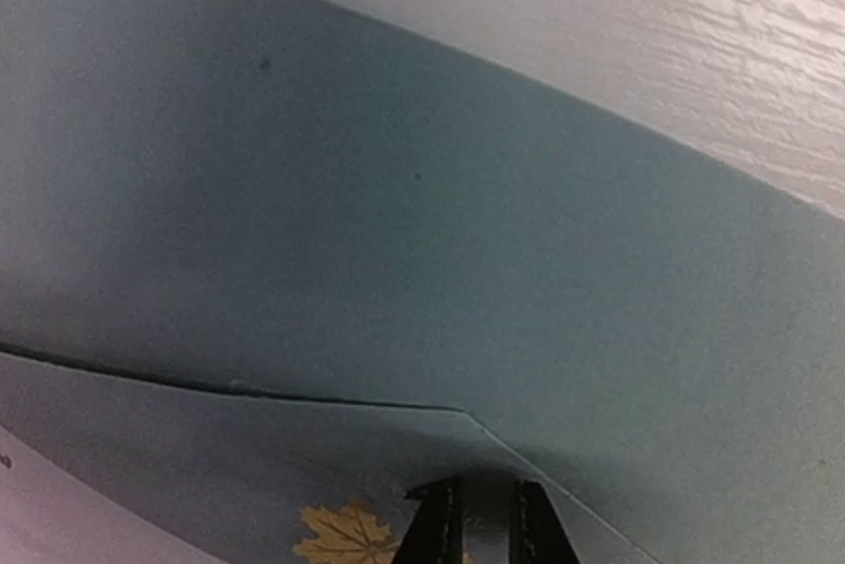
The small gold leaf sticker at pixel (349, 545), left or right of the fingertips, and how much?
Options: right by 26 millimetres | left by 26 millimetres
left by 26 millimetres
